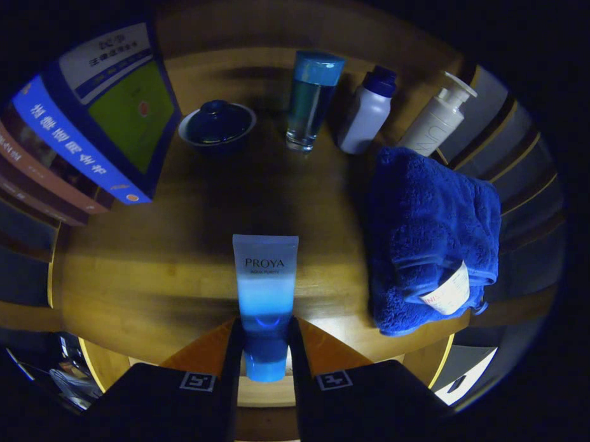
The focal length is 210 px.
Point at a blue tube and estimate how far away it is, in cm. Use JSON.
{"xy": [264, 289], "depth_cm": 11.8}
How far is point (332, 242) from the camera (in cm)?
17.7
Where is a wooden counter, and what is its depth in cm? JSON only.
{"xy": [161, 272], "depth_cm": 16.8}
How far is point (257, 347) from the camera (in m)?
0.123
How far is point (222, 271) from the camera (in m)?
0.169
